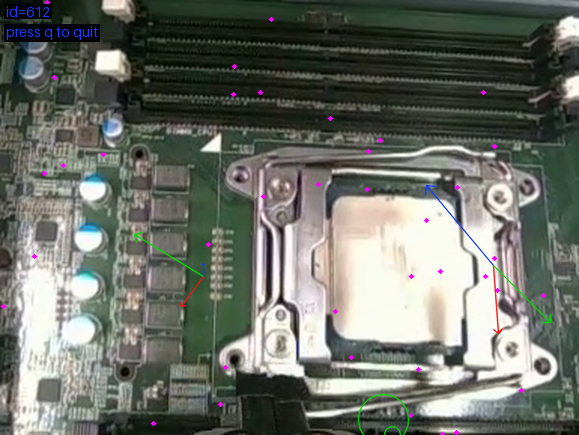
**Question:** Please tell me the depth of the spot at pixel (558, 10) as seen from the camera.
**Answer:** 21.3 cm

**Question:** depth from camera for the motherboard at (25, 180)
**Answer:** 18.0 cm

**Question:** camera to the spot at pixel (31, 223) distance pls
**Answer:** 17.8 cm

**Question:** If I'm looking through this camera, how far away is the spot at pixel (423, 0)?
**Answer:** 20.8 cm

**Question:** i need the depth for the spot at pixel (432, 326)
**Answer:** 18.4 cm

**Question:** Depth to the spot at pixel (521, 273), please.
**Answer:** 19.4 cm

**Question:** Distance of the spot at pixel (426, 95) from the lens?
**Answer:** 20.3 cm

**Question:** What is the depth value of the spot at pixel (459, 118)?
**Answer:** 20.3 cm

